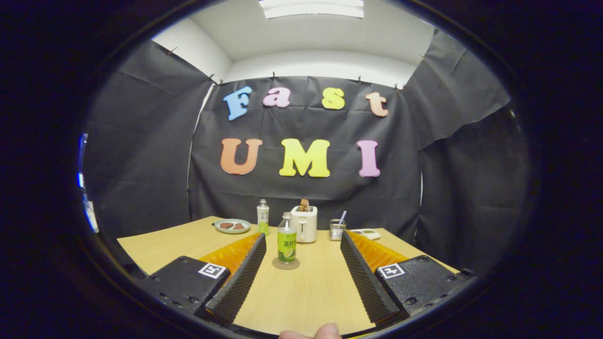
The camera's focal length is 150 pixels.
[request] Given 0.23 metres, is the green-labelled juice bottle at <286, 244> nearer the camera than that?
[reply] No
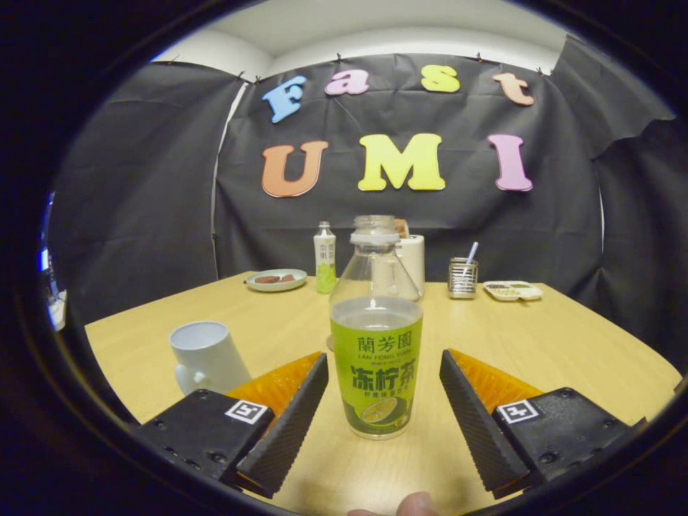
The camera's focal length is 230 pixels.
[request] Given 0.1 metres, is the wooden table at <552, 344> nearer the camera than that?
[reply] No
